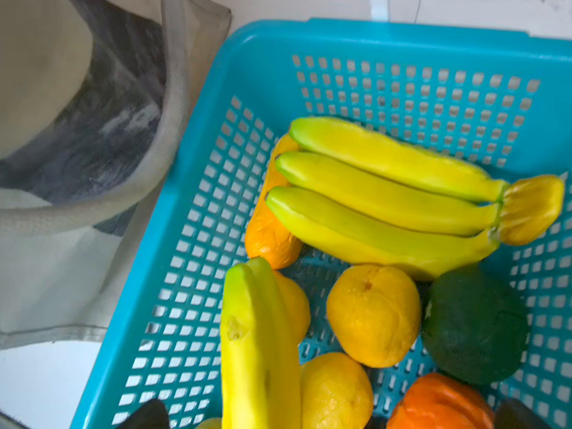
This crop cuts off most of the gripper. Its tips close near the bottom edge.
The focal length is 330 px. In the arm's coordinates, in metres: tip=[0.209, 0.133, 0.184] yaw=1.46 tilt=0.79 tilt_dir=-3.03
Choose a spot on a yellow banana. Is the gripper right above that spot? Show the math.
Yellow banana: pixel (412, 208)
Spot straight below the gripper: (375, 371)
Error right in the picture ≈ 0.033 m
Error up in the picture ≈ 0.105 m
Picture right, in the arm's axes = (cos(yaw), sin(yaw)) = (cos(1.46), sin(1.46)) = (0.111, 0.994)
Picture up, in the arm's axes = (-sin(yaw), cos(yaw)) = (-0.994, 0.111)
Move = error right × picture right + error up × picture up = 0.033 × (0.111, 0.994) + 0.105 × (-0.994, 0.111) = (-0.101, 0.044) m
Goal = tip + move = (0.209, 0.133) + (-0.101, 0.044) = (0.108, 0.177) m
Length of the move = √((-0.101)² + 0.044²) = 0.110 m
Lined up (within 0.02 m)? 0.110 ≥ 0.02, so no
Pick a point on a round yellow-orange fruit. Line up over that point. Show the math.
Round yellow-orange fruit: pixel (372, 307)
Spot straight below the gripper: (375, 371)
Error right in the picture ≈ 0.002 m
Error up in the picture ≈ 0.038 m
Picture right, in the arm's axes = (cos(yaw), sin(yaw)) = (cos(1.46), sin(1.46)) = (0.111, 0.994)
Picture up, in the arm's axes = (-sin(yaw), cos(yaw)) = (-0.994, 0.111)
Move = error right × picture right + error up × picture up = 0.002 × (0.111, 0.994) + 0.038 × (-0.994, 0.111) = (-0.038, 0.006) m
Goal = tip + move = (0.209, 0.133) + (-0.038, 0.006) = (0.171, 0.139) m
Length of the move = √((-0.038)² + 0.006²) = 0.038 m
Lined up already (within 0.02 m)? 0.038 ≥ 0.02, so no
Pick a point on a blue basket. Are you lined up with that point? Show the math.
Blue basket: pixel (517, 103)
Spot straight below the gripper: (375, 371)
Error right in the picture ≈ 0.101 m
Error up in the picture ≈ 0.152 m
Picture right, in the arm's axes = (cos(yaw), sin(yaw)) = (cos(1.46), sin(1.46)) = (0.111, 0.994)
Picture up, in the arm's axes = (-sin(yaw), cos(yaw)) = (-0.994, 0.111)
Move = error right × picture right + error up × picture up = 0.101 × (0.111, 0.994) + 0.152 × (-0.994, 0.111) = (-0.140, 0.117) m
Goal = tip + move = (0.209, 0.133) + (-0.140, 0.117) = (0.069, 0.250) m
Length of the move = √((-0.140)² + 0.117²) = 0.182 m
Lined up (within 0.02 m)? 0.182 ≥ 0.02, so no
